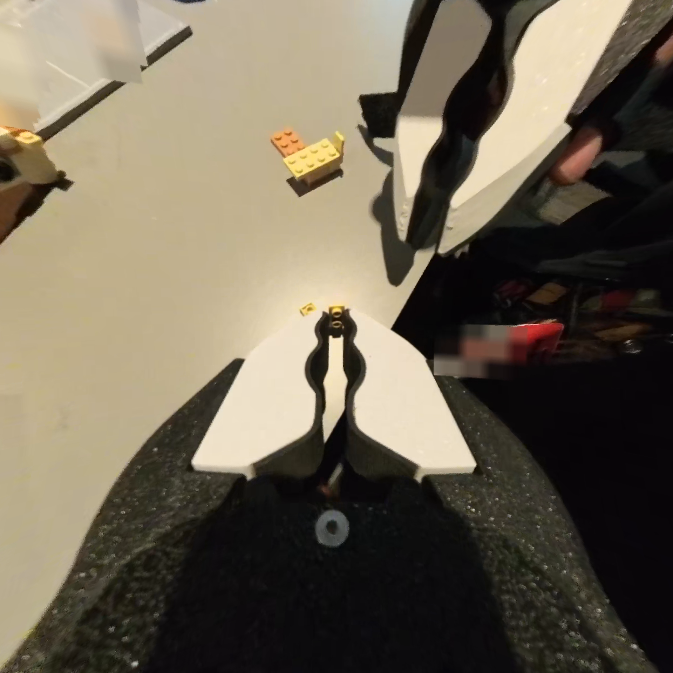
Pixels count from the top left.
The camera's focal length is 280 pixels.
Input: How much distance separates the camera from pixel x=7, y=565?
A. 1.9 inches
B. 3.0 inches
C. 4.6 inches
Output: C
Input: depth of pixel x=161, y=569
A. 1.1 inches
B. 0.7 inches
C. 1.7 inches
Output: C
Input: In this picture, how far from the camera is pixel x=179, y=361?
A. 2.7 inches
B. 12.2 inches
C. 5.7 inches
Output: C
